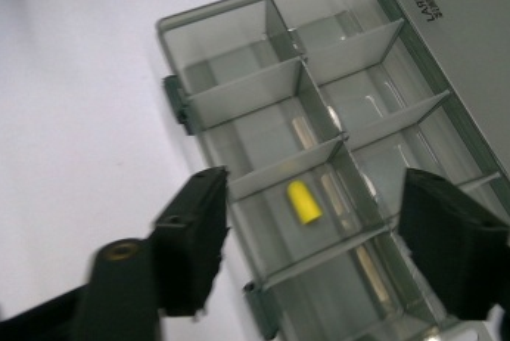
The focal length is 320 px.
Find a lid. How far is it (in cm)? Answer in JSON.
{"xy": [501, 99], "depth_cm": 20.9}
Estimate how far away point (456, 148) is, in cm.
20.0
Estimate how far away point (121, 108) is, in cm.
20.2
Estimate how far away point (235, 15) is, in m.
0.183
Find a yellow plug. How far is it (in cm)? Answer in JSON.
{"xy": [304, 202], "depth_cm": 17.6}
